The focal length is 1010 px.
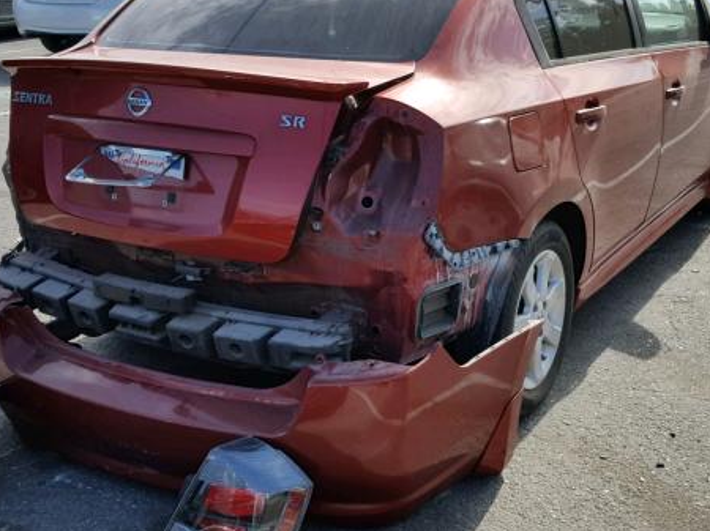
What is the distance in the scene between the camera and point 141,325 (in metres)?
3.00

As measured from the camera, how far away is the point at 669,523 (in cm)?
310

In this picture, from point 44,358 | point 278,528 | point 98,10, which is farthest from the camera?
point 98,10

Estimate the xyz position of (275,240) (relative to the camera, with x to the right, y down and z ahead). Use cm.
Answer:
(-23, -7, 285)

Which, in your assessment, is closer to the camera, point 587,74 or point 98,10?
point 587,74

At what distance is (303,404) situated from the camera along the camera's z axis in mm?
2722

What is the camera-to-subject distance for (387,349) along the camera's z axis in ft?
9.37

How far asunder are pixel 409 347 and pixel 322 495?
0.49m

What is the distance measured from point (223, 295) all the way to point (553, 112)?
128 cm

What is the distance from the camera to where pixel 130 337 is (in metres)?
3.10

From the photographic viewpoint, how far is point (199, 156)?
295 centimetres

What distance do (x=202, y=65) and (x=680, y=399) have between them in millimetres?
2202

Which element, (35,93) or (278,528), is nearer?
(278,528)

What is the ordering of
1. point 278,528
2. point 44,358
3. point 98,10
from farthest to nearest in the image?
1. point 98,10
2. point 44,358
3. point 278,528

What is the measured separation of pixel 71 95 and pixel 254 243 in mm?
843

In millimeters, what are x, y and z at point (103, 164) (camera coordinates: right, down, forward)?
(-784, -315, 3132)

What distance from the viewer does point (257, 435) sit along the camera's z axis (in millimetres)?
2782

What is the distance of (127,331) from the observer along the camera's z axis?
121 inches

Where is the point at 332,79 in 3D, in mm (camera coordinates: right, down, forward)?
(-65, -530, 2850)

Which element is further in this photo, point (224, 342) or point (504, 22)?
point (504, 22)

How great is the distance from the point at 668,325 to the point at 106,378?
2633 millimetres

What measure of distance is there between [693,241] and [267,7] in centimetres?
314

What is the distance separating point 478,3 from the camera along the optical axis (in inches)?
132
